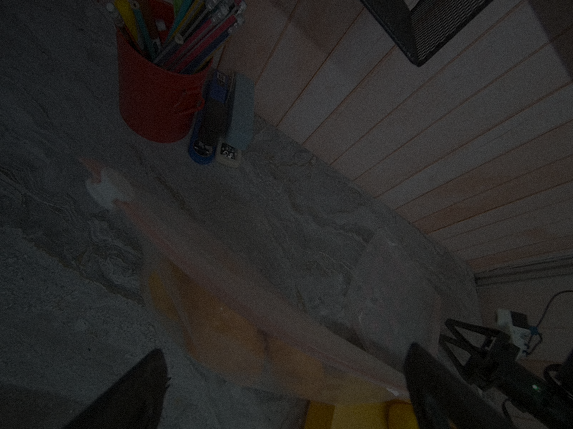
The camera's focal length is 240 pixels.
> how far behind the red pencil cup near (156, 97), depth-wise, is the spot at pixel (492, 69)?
74 millimetres.
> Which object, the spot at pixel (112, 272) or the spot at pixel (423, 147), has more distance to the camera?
The spot at pixel (423, 147).
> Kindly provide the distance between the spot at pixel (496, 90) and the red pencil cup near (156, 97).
463 millimetres.
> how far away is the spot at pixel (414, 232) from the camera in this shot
598 millimetres.
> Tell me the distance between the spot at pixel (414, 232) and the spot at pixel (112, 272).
610 millimetres.
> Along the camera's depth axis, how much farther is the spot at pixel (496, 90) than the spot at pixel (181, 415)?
115 millimetres.
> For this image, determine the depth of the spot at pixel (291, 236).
393 millimetres.
